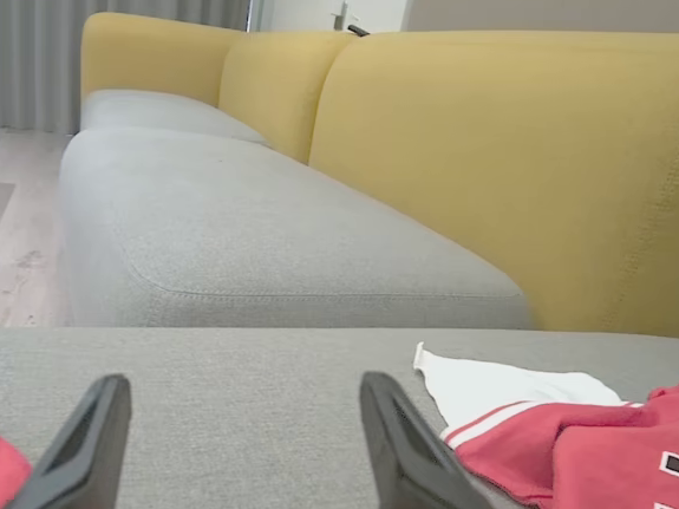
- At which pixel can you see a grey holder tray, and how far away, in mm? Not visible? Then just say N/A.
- N/A
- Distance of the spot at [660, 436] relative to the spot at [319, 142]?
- About 1481 millimetres
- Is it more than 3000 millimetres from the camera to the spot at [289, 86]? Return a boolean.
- False
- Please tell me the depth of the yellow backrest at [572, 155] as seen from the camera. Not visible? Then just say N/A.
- About 877 millimetres
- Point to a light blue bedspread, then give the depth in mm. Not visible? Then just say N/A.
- N/A
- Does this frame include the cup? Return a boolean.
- False
